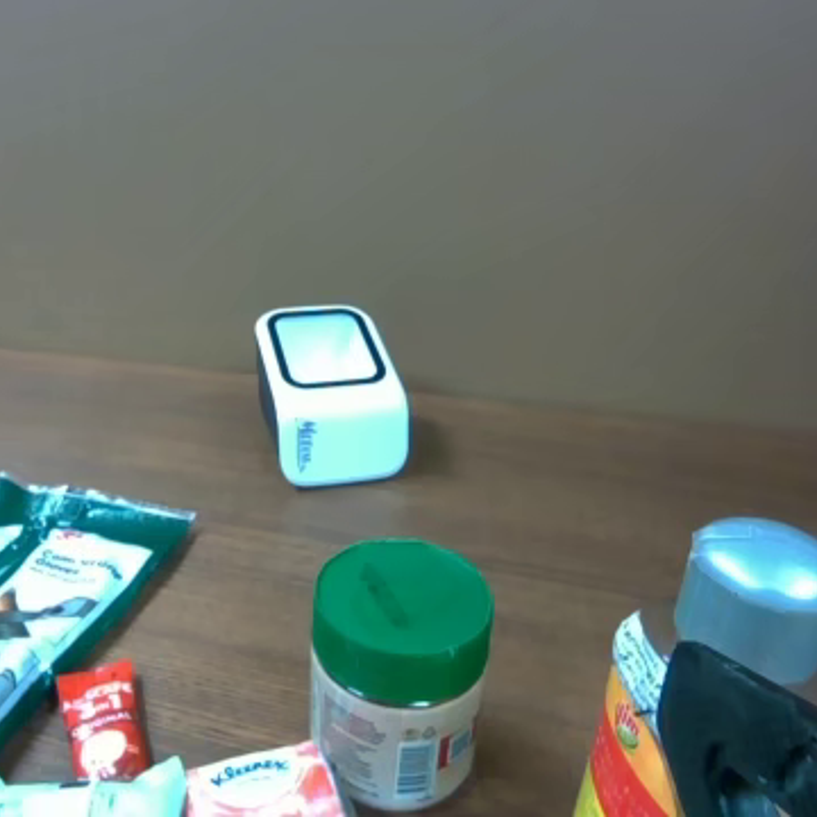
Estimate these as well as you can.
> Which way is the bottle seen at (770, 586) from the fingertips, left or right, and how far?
11 cm to the right
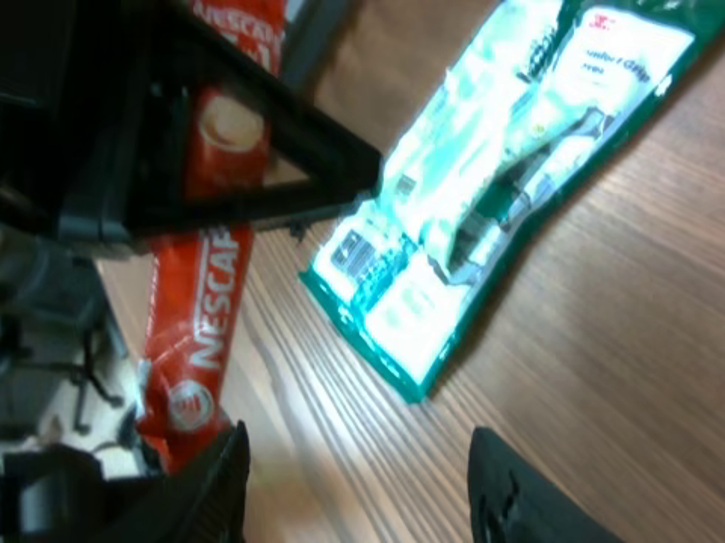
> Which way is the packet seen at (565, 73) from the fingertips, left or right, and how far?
12 cm to the right
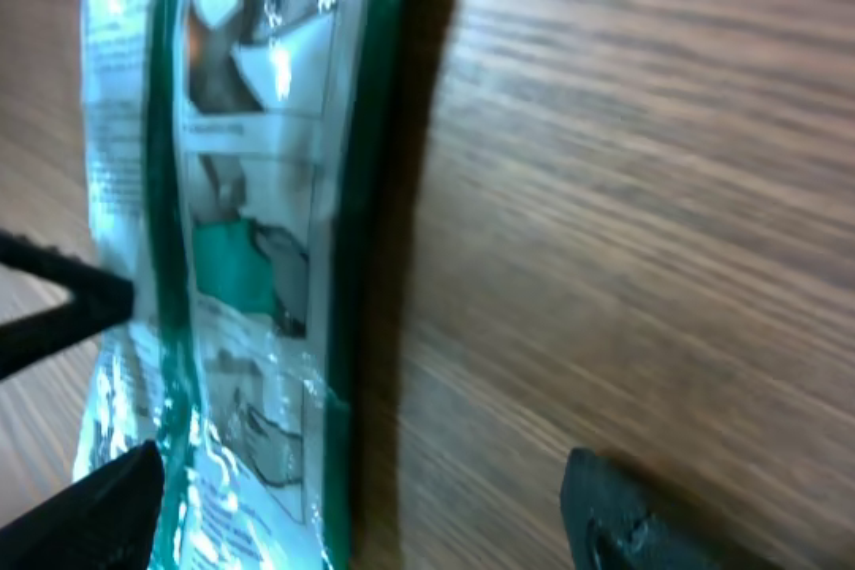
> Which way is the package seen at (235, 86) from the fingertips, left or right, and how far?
3 cm to the left
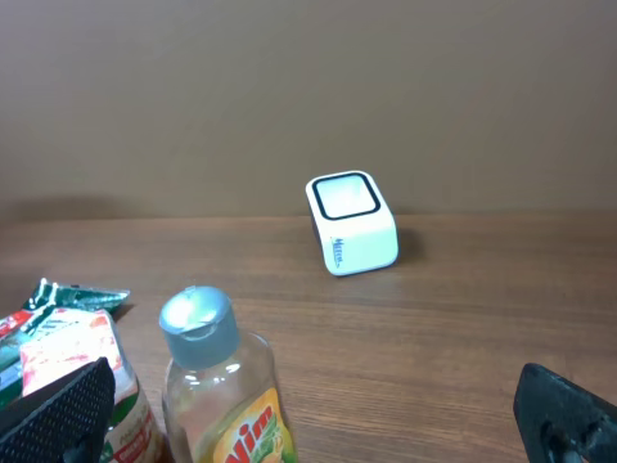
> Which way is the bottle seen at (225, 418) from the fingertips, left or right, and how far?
4 cm to the left
